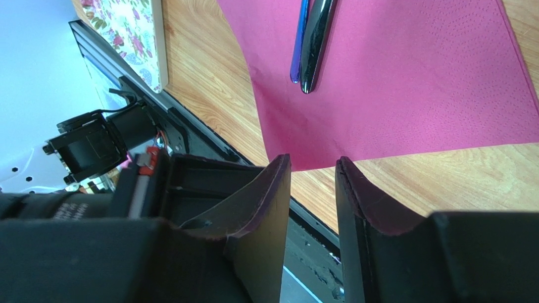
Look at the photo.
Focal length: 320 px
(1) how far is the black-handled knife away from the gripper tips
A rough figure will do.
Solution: approximately 4 inches
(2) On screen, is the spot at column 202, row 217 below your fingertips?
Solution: yes
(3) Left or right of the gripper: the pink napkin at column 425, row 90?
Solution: right
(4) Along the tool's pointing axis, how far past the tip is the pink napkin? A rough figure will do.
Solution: approximately 2 inches
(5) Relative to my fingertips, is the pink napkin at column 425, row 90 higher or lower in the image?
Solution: higher
